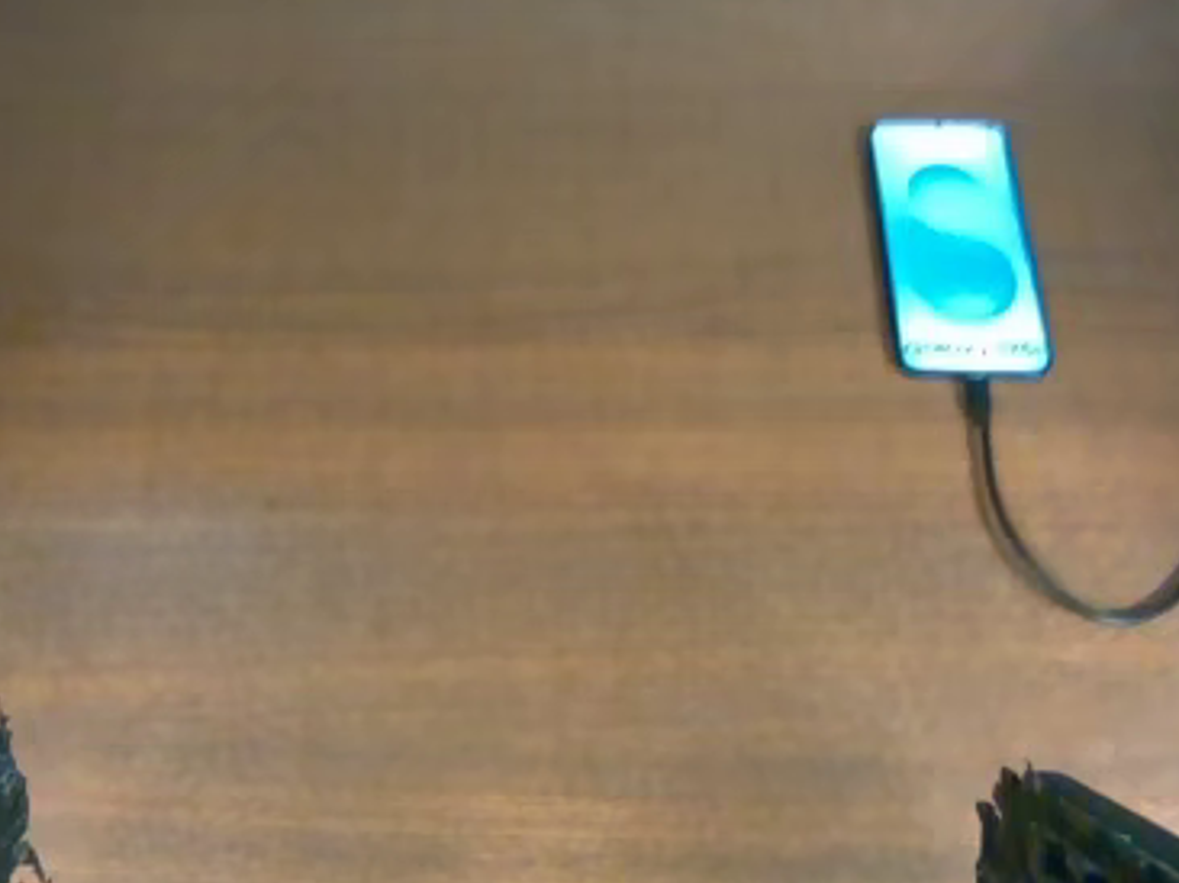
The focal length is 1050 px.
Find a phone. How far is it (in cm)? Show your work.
Position in the image: (968, 330)
Opposite edges: (883, 258), (1027, 239)
Apparent span = sqrt((1027 - 883)^2 + (258 - 239)^2) = 145 px
Physical span ≈ 7.8 cm
Depth = focal length * physical span / apparent span = 1050 * 7.8 / 145 = 56.5 cm
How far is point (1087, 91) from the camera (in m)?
0.604
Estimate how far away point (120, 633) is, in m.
0.467
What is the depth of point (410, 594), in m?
0.475
